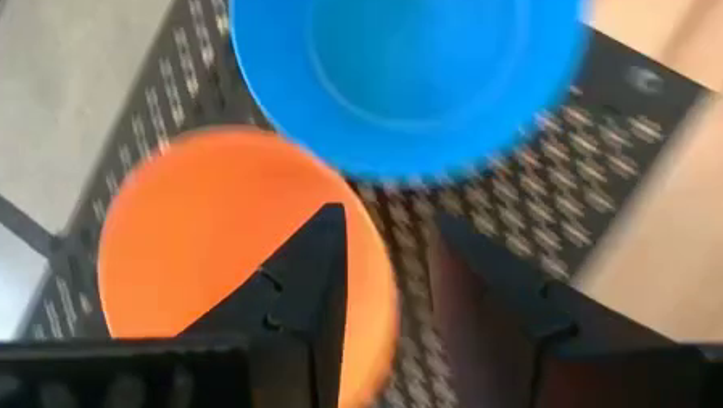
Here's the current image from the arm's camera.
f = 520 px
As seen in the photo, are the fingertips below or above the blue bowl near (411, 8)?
Below.
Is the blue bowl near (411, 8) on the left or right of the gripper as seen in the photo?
Right.
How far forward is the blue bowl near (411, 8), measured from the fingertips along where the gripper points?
114 mm.
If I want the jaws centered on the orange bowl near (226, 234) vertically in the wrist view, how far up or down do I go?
Down: 54 mm.
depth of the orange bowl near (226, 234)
215 mm.
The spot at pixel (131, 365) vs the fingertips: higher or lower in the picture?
Lower.
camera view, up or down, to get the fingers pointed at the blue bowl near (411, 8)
Up.
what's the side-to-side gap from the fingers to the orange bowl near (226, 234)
Left: 59 mm.
